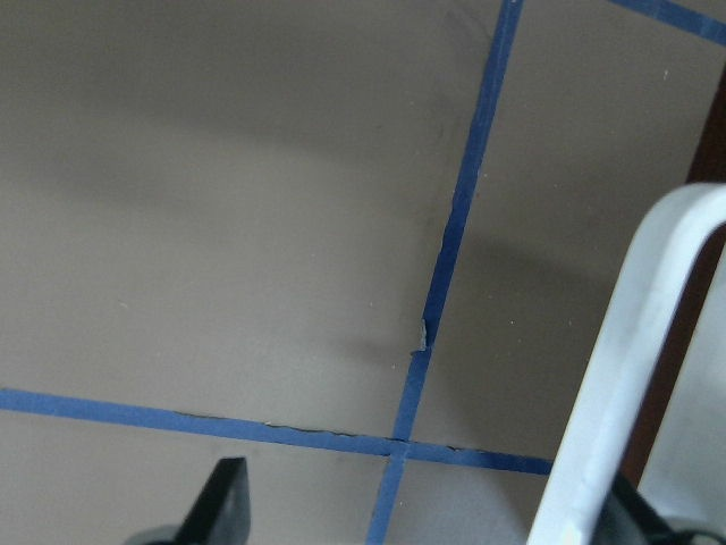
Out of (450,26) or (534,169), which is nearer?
(450,26)

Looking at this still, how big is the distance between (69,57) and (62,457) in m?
0.174

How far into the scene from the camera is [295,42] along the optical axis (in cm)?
22.3

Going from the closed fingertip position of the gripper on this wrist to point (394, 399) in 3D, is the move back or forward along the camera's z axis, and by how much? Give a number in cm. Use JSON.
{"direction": "forward", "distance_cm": 10.8}

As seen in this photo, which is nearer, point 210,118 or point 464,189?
point 210,118

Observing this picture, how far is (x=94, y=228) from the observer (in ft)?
0.727

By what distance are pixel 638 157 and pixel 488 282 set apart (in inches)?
3.95

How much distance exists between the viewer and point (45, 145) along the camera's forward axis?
21.1 centimetres

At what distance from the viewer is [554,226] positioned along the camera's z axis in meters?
0.266

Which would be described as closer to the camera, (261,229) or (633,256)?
(633,256)

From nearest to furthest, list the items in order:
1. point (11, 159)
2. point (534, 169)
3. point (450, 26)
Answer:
point (11, 159)
point (450, 26)
point (534, 169)

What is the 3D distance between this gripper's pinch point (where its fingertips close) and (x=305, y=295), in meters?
0.107

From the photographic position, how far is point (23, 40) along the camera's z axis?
0.664 feet

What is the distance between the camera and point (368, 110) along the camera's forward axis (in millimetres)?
235

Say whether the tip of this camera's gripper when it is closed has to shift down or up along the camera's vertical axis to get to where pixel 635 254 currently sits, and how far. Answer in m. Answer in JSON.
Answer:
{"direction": "up", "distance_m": 0.064}

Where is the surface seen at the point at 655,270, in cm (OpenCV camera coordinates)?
(7.6, 0.0, 13.9)

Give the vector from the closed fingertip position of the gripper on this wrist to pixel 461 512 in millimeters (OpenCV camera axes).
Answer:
(40, 75, 130)

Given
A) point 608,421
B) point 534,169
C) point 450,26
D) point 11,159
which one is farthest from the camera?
point 534,169

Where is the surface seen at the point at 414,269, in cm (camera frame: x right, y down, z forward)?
(2.2, 0.0, 25.5)

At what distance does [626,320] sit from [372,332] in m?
0.135

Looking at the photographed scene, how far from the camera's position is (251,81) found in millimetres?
223

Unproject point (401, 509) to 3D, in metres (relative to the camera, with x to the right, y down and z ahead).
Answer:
(0.017, 0.129, 0.281)

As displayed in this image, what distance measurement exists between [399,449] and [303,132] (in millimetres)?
166

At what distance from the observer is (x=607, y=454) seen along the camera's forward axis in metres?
0.135

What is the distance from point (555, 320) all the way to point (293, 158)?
15.9cm

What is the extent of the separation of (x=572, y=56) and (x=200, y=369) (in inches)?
9.04

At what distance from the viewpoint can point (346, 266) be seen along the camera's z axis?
0.248 metres
